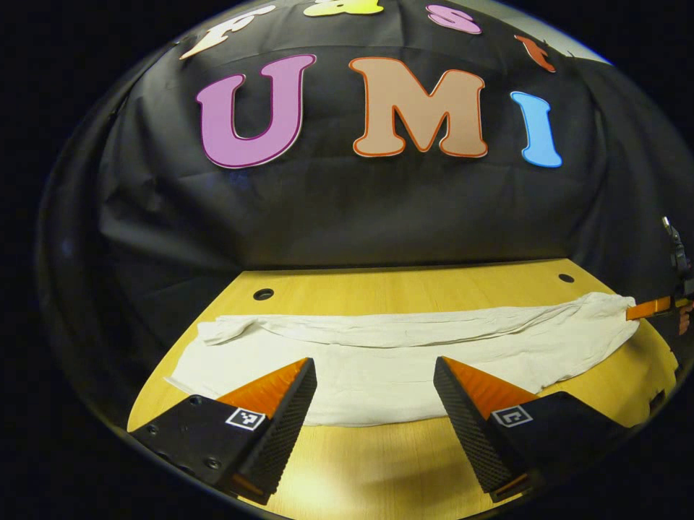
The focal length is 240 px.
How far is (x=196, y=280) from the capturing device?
2.072 feet

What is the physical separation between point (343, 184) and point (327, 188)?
0.038m

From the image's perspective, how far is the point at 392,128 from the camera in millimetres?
398

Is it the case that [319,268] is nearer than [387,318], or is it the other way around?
[387,318]

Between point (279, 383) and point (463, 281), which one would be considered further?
point (463, 281)

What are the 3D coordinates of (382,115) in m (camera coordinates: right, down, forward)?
(0.062, -0.335, 0.383)

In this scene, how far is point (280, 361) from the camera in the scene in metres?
0.331

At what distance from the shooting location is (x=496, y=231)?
0.504m

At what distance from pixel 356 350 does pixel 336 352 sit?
0.031 meters

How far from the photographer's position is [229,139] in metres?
0.412

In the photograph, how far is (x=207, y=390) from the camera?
0.871ft

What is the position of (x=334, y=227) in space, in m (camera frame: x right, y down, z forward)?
(-0.031, -0.089, 0.550)

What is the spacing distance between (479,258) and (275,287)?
55.7 cm

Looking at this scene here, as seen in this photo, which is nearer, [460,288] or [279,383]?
[279,383]

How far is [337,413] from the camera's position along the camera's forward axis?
23.2 cm

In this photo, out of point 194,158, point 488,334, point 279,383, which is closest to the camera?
point 279,383

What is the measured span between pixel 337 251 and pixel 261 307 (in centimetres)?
24.7

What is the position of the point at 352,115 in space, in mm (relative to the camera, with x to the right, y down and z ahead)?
(1, -337, 388)

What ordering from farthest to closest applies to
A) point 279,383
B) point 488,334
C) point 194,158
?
point 194,158
point 488,334
point 279,383

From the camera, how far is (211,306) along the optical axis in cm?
52.0

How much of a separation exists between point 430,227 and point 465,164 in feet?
0.631

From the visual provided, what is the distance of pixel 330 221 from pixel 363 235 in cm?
8.9

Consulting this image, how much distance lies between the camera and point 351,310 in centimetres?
45.9
